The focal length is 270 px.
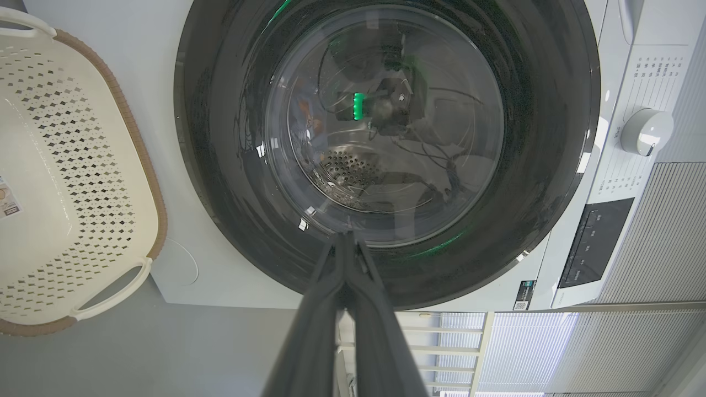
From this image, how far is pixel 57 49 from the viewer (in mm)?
278

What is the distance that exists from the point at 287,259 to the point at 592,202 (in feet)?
1.371

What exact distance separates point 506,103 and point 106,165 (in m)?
0.524

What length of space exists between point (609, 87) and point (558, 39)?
102mm

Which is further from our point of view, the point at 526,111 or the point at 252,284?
the point at 252,284

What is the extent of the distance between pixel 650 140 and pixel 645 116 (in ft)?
0.097

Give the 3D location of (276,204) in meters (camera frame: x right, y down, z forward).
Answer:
(-0.107, 0.019, 0.377)

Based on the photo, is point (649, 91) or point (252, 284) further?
point (252, 284)

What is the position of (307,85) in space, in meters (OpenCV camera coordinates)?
(-0.056, -0.132, 0.336)

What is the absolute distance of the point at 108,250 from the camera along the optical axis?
1.208 feet

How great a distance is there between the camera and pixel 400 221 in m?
0.384

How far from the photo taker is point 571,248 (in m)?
0.376

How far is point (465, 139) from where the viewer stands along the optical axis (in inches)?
12.86

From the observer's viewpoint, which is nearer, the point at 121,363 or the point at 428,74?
the point at 428,74

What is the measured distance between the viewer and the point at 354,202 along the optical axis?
397 mm

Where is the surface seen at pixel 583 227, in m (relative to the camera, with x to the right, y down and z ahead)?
(0.317, 0.050, 0.361)

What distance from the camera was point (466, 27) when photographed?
0.895 feet

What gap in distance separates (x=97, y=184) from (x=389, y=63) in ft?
1.449

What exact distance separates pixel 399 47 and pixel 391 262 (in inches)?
10.91

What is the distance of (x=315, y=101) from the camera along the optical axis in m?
0.345

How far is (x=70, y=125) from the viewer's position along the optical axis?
345 mm
